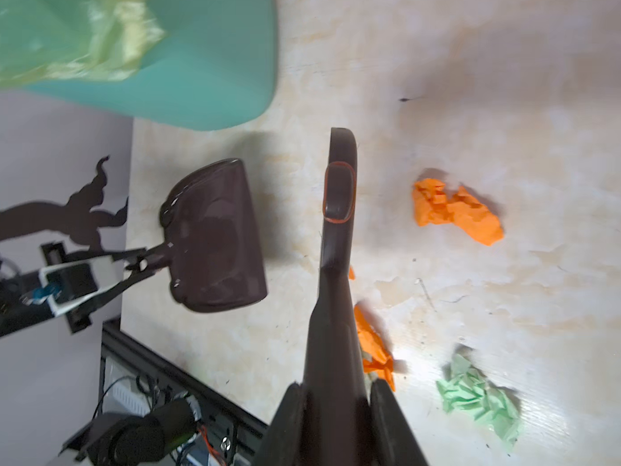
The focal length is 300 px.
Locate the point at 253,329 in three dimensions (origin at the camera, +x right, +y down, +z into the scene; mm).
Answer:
(-80, 128, 442)

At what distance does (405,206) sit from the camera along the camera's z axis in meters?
0.312

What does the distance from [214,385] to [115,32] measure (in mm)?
445

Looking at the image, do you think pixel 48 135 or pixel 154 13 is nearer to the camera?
pixel 154 13

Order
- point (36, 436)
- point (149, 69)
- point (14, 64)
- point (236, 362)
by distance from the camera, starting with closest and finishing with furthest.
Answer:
1. point (14, 64)
2. point (149, 69)
3. point (236, 362)
4. point (36, 436)

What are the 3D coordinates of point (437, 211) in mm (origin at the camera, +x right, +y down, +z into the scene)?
(124, -20, 280)

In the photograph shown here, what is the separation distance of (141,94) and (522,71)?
36.0 centimetres

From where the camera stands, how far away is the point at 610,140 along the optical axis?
0.215m

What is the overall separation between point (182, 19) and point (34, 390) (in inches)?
28.00

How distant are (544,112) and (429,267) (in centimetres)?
16.5

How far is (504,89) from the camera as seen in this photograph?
0.839 ft

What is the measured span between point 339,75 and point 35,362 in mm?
735

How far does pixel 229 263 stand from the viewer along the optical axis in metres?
0.369

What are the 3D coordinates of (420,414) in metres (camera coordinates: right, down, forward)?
(0.116, 0.178, 0.309)

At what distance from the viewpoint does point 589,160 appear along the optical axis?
0.223 m

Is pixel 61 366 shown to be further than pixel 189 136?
Yes

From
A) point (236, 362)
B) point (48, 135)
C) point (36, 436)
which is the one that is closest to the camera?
point (236, 362)

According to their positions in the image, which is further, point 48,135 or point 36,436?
point 36,436

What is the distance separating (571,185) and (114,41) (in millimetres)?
375

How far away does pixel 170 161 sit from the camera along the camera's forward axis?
0.543 m

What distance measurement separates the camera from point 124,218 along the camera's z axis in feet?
2.284

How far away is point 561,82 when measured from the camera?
0.761 feet

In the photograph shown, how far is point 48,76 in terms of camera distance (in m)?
0.248
